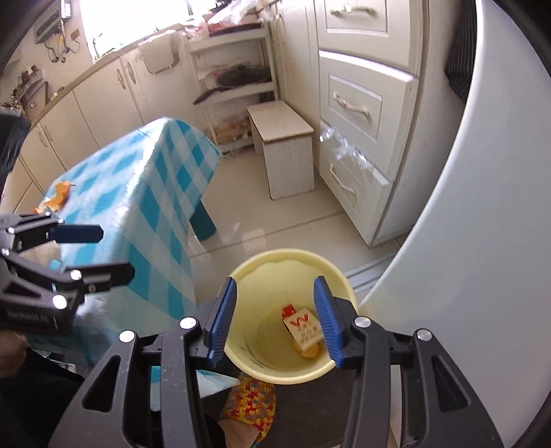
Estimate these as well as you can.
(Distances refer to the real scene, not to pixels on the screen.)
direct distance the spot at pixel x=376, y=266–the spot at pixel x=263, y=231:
38.6 cm.
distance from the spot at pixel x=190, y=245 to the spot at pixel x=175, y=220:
32.8 cm.
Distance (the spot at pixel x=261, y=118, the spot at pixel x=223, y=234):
45.4 cm.
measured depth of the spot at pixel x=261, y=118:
71.4 cm.
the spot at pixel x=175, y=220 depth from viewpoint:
40.4 cm.
